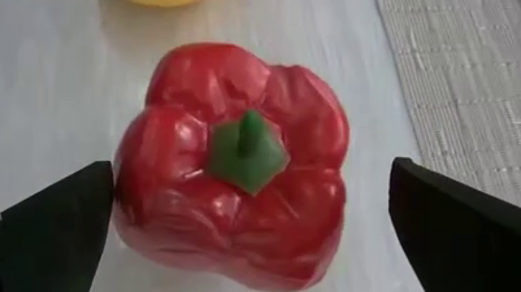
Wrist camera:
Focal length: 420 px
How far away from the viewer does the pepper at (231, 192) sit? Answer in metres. 0.102 m
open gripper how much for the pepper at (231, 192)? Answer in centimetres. 5.7 cm
